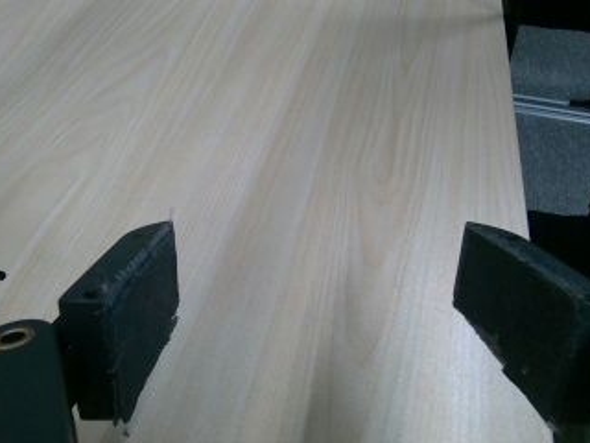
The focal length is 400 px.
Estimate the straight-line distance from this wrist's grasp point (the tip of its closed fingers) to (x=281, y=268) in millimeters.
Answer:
68

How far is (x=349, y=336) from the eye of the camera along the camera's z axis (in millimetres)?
161

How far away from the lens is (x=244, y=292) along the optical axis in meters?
0.172

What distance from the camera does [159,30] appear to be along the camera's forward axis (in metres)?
0.301

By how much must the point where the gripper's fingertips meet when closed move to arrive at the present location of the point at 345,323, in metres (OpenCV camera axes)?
(0.015, 0.034, 0.050)

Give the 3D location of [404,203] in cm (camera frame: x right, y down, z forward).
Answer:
(5.4, -0.9, 20.1)

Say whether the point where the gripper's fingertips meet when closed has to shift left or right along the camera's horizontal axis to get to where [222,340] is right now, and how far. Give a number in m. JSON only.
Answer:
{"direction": "left", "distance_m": 0.035}

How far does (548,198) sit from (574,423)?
46.65 inches

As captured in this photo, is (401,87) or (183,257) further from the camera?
(401,87)

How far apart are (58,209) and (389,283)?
166mm

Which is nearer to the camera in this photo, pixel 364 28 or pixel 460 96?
pixel 460 96

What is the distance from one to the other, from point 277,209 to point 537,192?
3.634ft

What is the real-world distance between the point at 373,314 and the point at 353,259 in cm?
2.7

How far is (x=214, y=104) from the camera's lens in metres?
0.247

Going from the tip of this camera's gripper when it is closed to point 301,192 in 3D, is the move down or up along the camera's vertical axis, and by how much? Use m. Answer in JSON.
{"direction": "up", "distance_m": 0.022}

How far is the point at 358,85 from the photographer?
0.259 m

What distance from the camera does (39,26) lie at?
0.306m

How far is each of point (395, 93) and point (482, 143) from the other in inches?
2.42

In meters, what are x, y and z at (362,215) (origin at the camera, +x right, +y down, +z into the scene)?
(0.033, -0.003, 0.197)

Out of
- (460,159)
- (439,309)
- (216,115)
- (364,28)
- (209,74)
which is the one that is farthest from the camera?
(364,28)

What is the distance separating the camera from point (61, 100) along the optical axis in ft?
0.821

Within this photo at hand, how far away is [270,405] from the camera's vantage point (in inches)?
5.73

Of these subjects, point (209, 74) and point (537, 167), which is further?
point (537, 167)

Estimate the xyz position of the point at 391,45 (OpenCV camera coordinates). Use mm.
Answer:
(69, -126, 287)

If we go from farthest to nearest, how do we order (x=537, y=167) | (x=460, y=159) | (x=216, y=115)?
(x=537, y=167) → (x=216, y=115) → (x=460, y=159)

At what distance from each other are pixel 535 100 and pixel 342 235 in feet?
4.648

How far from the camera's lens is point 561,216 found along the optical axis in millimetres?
417
